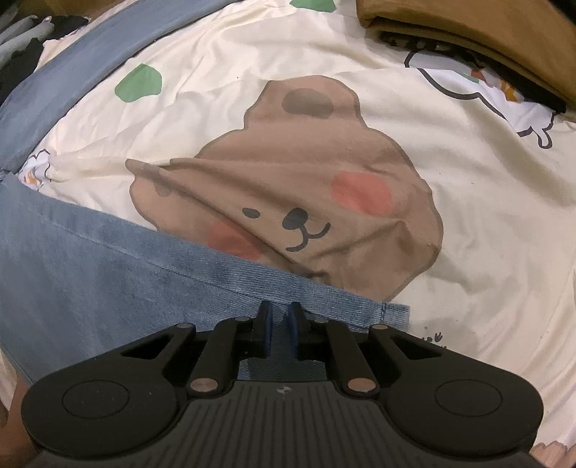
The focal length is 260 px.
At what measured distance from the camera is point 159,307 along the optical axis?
15.3 centimetres

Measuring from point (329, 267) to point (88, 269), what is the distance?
0.191m

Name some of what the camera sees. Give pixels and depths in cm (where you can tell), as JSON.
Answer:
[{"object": "bear-print sheet", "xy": [288, 187], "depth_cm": 16.2}, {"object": "trouser leg", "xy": [107, 273], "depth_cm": 16.9}, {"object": "folded brown garment", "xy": [468, 39]}]

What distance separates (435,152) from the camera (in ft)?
0.494

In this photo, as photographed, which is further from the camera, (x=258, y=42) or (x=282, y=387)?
(x=258, y=42)

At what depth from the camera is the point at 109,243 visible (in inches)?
6.95

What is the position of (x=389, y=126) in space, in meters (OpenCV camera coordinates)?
(0.070, -0.081, 0.157)

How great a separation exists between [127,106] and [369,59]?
0.242 meters

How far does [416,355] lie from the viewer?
7.3cm

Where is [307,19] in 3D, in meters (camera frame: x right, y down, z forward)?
(0.022, -0.217, 0.187)

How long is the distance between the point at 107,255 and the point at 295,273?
146mm

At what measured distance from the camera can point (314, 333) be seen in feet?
0.320

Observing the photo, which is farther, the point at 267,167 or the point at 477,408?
the point at 267,167

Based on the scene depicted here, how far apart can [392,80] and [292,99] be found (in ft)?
0.244

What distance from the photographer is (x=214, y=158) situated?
0.577 feet

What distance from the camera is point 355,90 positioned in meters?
0.159

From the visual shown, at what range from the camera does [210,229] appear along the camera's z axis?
16.8 centimetres

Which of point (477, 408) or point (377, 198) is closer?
point (477, 408)
